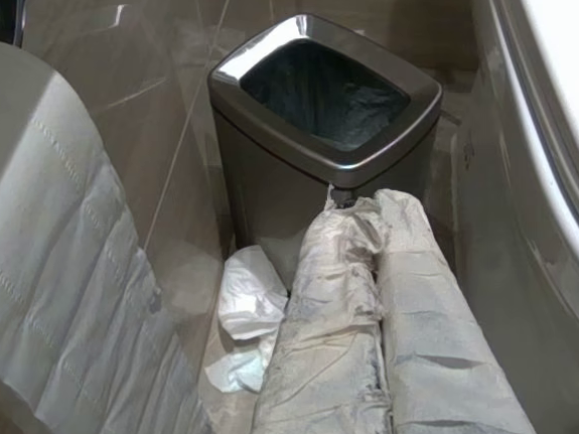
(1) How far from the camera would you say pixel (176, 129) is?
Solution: 672 millimeters
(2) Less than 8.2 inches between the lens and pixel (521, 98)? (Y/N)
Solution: N
